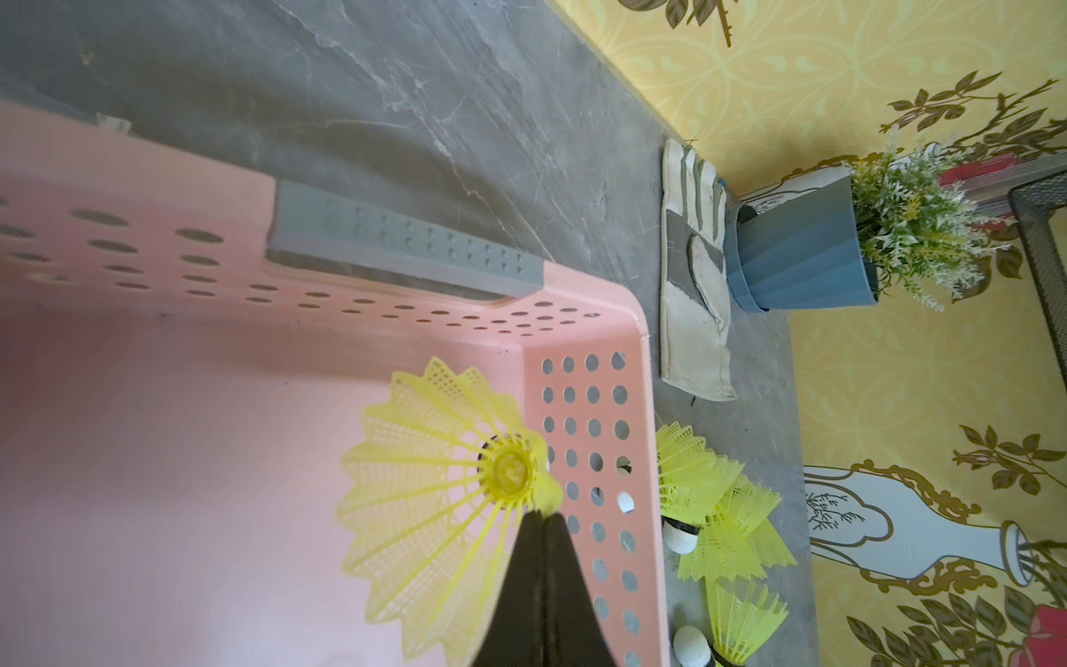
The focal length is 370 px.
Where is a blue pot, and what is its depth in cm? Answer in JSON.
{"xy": [794, 258], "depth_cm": 40.6}
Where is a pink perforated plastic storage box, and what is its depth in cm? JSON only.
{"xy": [194, 367], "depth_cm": 12.7}
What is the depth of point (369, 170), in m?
0.18
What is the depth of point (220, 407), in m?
0.13
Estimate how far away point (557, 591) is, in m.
0.07
